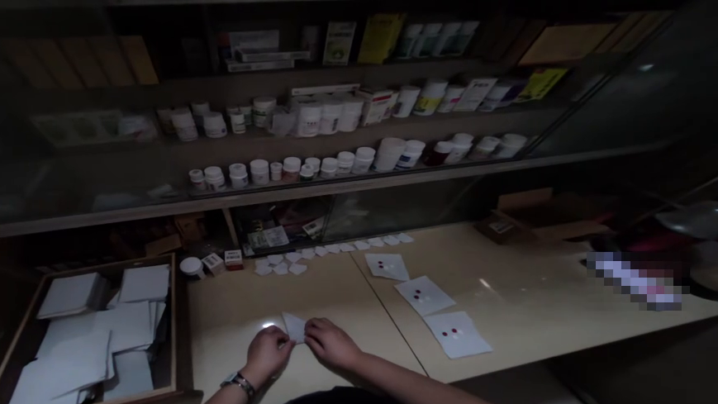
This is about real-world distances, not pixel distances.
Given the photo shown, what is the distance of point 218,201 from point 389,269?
1.714ft

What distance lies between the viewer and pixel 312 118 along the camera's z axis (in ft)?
1.468

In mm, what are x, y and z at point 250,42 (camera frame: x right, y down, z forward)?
(-193, -397, 450)

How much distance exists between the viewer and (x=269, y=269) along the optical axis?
2.152ft

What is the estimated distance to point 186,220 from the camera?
0.580 metres

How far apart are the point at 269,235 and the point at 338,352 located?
14.96 inches

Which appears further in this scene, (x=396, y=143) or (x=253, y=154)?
(x=396, y=143)

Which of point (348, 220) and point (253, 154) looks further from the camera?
point (348, 220)

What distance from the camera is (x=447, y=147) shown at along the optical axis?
646mm

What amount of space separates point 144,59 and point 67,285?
62.7cm

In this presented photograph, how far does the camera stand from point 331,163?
0.550 m

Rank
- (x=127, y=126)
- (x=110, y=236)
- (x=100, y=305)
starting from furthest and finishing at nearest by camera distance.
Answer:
(x=110, y=236), (x=100, y=305), (x=127, y=126)

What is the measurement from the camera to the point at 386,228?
86.4 centimetres

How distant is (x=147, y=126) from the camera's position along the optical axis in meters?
0.361

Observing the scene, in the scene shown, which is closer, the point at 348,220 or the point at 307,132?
the point at 307,132

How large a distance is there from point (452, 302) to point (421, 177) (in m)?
0.404

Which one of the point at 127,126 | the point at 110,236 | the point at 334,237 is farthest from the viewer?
the point at 334,237

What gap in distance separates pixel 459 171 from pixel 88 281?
90.3cm

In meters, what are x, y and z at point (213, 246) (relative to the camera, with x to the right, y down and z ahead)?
(-0.407, 0.173, 0.670)

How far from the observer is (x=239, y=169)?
1.474 ft

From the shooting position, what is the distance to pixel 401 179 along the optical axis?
622 mm

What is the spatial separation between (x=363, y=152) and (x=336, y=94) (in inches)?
6.08

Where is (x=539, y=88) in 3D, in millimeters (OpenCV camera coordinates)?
(344, -307, 689)
